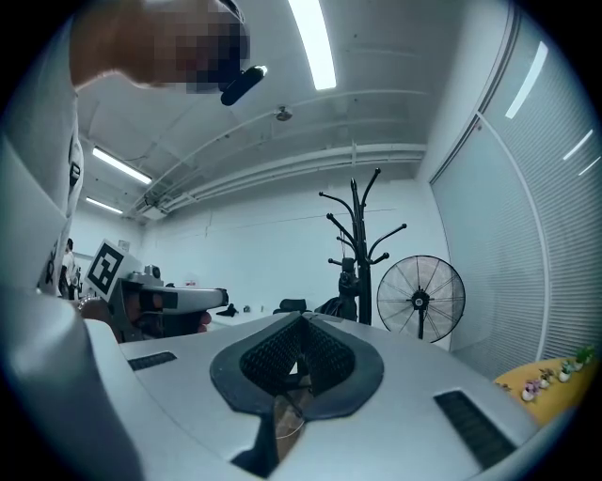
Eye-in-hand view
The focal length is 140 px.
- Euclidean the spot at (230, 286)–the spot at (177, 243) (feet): 6.7
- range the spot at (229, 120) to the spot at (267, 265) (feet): 8.1
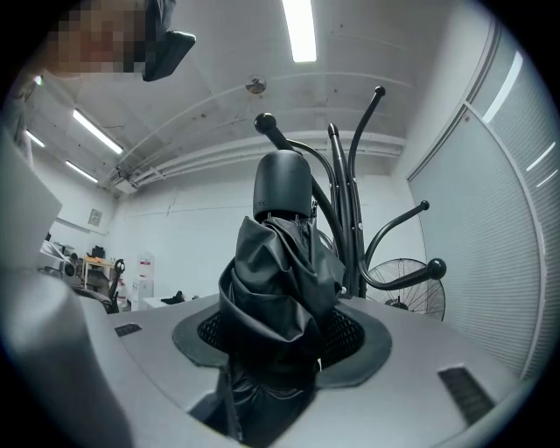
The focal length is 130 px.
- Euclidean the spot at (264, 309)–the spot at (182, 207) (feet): 8.6
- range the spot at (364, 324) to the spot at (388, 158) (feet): 8.0
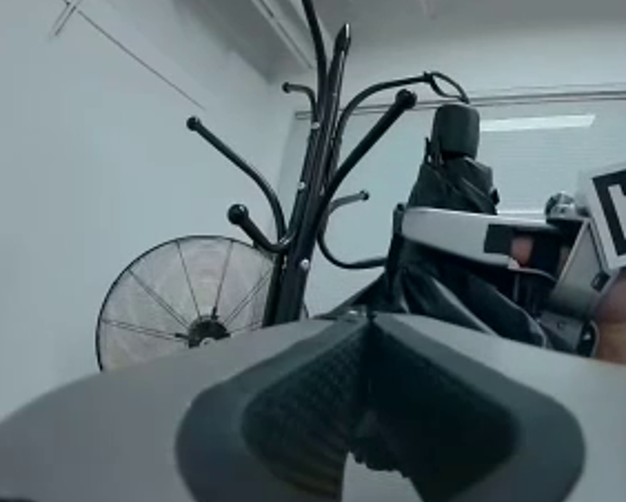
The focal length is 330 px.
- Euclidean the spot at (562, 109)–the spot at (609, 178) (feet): 5.4
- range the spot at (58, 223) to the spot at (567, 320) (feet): 5.1
